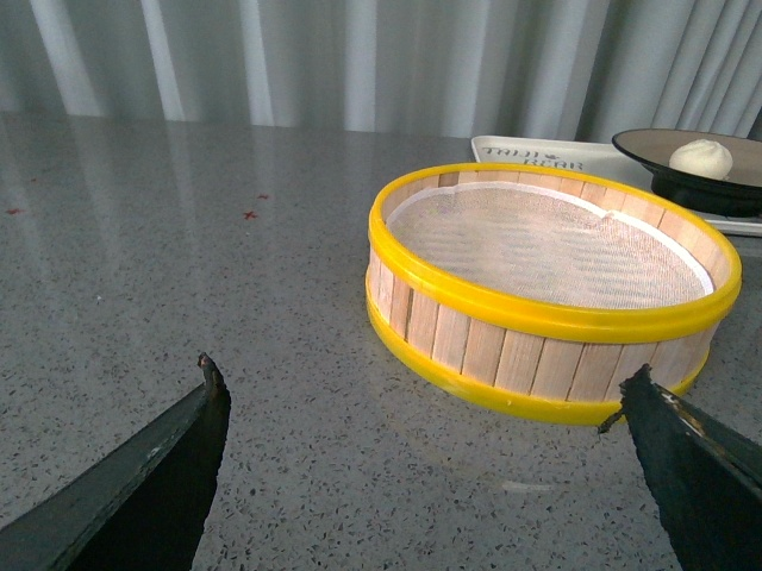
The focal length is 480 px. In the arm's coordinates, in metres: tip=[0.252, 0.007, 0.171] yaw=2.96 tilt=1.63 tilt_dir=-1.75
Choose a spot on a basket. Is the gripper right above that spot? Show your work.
Basket: at (522, 356)
Going straight down, the gripper lands: below the image
Error right in the image ≈ 0.059 m
Error up in the image ≈ 0.105 m
Image right, in the arm's axes = (cos(yaw), sin(yaw)) = (cos(2.96), sin(2.96)) = (-0.984, 0.181)
Image up, in the arm's axes = (-sin(yaw), cos(yaw)) = (-0.181, -0.984)
Move = error right × image right + error up × image up = 0.059 × (-0.984, 0.181) + 0.105 × (-0.181, -0.984) = (-0.077, -0.093) m
New position = tip + move = (0.252, 0.007) + (-0.077, -0.093) = (0.175, -0.086) m
Length of the move = √((-0.077)² + (-0.093)²) = 0.121 m
Lined up (within 0.02 m)? 0.121 ≥ 0.02, so no
